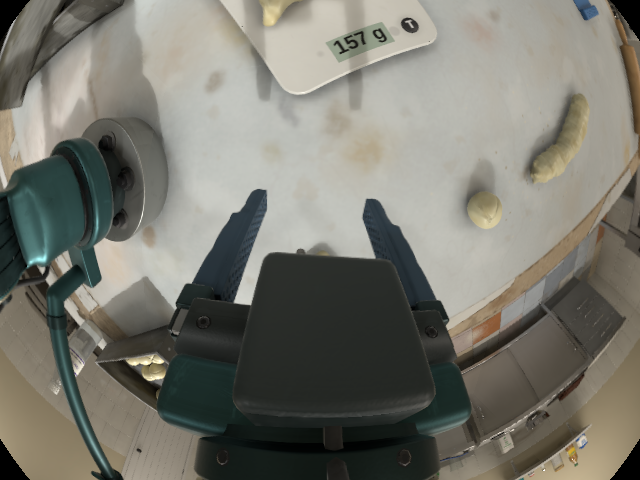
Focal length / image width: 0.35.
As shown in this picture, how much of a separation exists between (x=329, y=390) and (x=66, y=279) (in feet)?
1.035

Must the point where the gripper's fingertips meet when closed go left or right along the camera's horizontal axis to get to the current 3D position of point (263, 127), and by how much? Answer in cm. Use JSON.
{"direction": "left", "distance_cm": 5.2}

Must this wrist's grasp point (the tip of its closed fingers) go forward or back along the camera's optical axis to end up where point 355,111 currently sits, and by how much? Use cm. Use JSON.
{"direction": "forward", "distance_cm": 2.5}

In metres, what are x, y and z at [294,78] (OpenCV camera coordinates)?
(-0.022, -0.140, 0.162)

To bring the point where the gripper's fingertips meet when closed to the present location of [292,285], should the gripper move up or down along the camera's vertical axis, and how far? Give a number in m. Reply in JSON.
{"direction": "down", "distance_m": 0.036}

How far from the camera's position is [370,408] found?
0.082 feet

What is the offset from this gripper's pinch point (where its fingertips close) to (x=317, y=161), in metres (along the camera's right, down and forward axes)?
(0.001, -0.050, 0.047)

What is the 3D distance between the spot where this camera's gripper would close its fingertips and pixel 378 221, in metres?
0.052

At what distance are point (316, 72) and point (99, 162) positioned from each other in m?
0.208

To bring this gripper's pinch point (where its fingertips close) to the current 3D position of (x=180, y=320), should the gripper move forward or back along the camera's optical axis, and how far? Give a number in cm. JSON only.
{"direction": "back", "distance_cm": 10.4}

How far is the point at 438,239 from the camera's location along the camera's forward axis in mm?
252

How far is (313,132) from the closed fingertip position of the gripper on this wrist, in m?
0.083

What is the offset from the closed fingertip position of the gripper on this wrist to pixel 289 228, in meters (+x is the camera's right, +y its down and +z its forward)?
(-0.030, 0.015, 0.077)

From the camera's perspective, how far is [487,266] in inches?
10.72

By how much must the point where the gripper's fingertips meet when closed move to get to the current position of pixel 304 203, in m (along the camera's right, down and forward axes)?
(-0.013, -0.011, 0.065)

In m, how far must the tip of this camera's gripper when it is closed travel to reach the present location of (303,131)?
0.084

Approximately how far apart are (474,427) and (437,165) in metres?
2.343

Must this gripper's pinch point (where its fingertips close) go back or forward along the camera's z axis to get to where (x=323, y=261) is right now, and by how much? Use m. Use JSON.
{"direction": "back", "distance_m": 0.117}

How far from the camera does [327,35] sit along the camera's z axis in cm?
14.3

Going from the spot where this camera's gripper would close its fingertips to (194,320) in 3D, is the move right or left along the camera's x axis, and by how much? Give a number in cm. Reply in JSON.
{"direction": "left", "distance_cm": 3.3}
